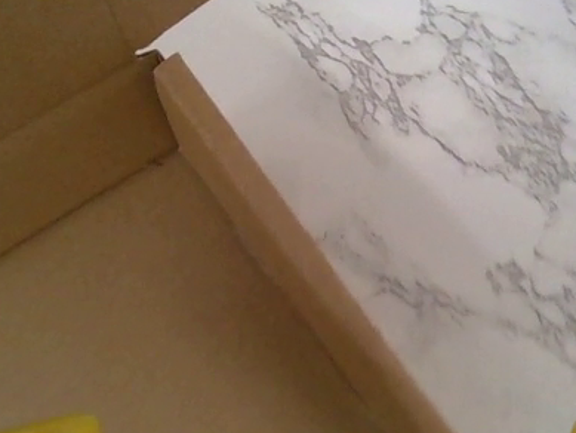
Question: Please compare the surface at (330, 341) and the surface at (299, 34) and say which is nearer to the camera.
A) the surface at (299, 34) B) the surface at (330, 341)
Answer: B

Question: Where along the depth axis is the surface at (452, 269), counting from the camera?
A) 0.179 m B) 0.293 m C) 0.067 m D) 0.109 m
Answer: A

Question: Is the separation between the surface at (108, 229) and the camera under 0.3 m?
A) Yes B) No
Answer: A

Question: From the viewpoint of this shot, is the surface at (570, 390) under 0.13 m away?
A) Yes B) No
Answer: B

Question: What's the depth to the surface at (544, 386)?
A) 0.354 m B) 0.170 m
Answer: B

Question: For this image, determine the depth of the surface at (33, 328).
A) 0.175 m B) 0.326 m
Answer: A

